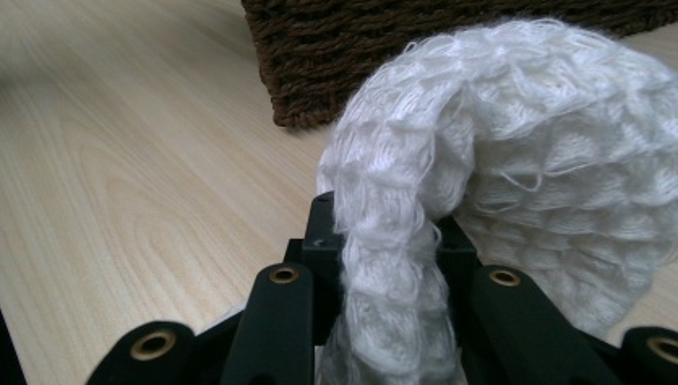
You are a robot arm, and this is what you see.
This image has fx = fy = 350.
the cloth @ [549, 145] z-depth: 0.074 m
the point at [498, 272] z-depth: 0.073 m
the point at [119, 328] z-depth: 0.147 m
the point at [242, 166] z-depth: 0.192 m
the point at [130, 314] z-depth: 0.150 m
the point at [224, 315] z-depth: 0.144 m
